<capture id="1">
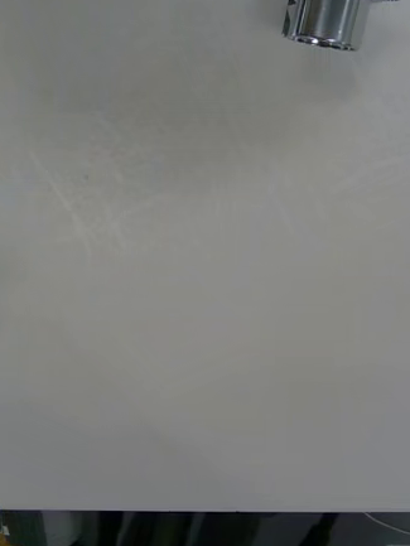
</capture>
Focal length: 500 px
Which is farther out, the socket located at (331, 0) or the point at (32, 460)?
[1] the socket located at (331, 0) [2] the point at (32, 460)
2
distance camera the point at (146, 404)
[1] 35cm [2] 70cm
1
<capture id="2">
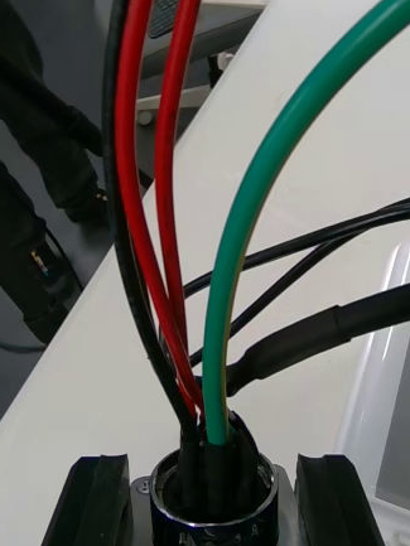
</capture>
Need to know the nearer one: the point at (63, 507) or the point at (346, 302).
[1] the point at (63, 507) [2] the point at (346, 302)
1
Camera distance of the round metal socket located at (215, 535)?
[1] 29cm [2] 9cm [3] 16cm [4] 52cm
2
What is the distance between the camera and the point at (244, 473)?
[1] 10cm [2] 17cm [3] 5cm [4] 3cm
1
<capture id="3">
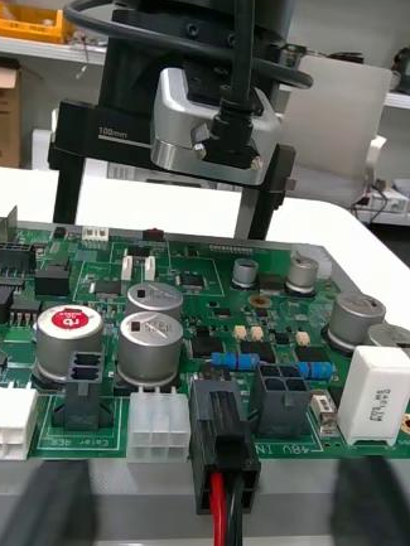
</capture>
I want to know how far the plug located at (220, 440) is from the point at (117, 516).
3cm
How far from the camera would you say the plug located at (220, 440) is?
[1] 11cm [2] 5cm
1
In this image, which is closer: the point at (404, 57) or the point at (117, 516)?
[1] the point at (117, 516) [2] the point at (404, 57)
1
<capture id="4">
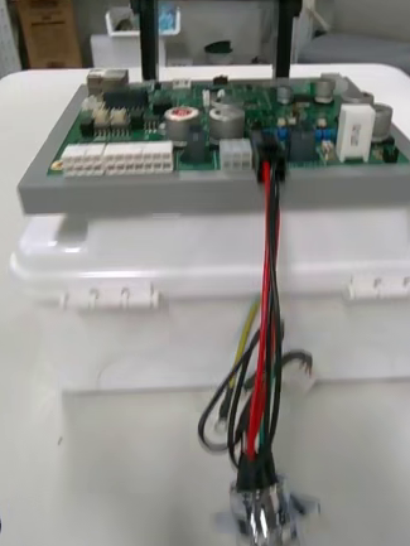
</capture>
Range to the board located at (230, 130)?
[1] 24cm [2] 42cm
1
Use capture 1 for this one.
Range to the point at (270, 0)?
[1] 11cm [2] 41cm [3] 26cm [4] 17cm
4
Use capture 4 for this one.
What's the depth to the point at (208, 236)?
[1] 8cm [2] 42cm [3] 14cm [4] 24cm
4
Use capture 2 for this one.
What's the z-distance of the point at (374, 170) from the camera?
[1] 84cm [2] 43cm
2
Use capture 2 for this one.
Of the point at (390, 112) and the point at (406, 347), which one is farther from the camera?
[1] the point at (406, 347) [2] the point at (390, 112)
2
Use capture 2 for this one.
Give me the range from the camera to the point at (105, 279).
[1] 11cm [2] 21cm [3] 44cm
3
